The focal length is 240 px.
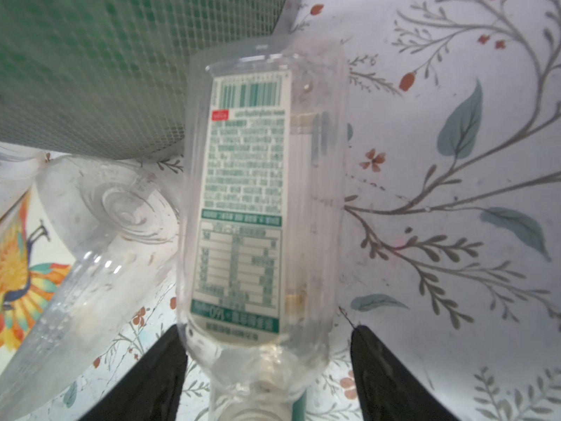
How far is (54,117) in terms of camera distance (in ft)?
0.286

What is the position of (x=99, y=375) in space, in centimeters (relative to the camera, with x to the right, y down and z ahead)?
(-12.7, 10.7, 15.9)

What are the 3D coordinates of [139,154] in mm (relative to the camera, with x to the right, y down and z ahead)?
(-83, -31, 134)

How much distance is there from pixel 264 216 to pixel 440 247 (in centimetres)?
8.8

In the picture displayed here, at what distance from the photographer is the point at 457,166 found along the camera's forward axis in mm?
108

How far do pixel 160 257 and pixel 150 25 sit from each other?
85 mm

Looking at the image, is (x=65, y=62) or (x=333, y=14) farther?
(x=333, y=14)

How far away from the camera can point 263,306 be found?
0.221 feet

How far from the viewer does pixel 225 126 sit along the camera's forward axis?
0.072m

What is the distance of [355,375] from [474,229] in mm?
77

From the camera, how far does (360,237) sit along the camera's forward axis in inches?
4.64

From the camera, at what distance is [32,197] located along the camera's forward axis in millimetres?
84

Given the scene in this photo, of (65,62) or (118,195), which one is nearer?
(65,62)

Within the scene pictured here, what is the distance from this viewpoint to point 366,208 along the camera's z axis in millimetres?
118

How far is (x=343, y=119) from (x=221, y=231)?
0.086 meters

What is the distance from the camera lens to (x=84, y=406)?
16.2 centimetres

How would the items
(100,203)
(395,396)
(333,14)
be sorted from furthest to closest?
(333,14) > (100,203) > (395,396)

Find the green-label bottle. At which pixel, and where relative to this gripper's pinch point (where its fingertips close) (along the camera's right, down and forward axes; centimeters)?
[245,182], offset (-0.5, -5.6, -2.6)
